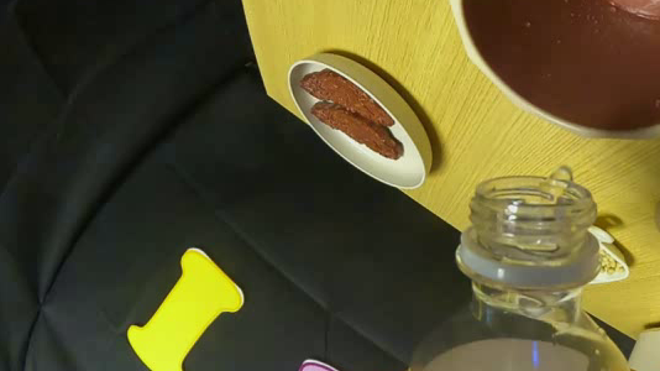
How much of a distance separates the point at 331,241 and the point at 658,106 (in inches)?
25.39

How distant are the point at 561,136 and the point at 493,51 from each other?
18.0cm

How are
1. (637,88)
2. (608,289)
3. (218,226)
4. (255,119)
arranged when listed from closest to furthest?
(637,88)
(608,289)
(218,226)
(255,119)

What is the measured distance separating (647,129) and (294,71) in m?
0.405

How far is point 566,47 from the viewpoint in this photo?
13.0 centimetres

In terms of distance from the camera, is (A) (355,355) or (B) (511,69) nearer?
(B) (511,69)

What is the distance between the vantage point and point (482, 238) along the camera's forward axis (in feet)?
0.271

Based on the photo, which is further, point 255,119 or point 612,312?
point 255,119

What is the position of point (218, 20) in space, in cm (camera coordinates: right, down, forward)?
(-30.8, -41.9, 85.9)

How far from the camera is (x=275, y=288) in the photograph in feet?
2.314

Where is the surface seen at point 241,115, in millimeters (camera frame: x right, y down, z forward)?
(-211, -172, 893)

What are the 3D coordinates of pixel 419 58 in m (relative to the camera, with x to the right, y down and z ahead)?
(0.067, -0.121, 0.320)

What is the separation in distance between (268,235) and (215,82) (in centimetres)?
47.0

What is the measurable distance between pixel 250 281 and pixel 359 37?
53.1cm

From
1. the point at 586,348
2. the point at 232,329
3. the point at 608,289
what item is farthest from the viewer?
the point at 232,329

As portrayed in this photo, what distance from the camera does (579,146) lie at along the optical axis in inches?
9.92

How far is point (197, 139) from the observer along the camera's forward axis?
90.1cm

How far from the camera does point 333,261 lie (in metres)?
0.698

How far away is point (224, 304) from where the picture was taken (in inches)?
28.32

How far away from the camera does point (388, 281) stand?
2.160ft

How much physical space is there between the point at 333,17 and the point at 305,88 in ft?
0.432

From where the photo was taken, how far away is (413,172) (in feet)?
1.523

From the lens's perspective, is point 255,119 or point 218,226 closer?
point 218,226
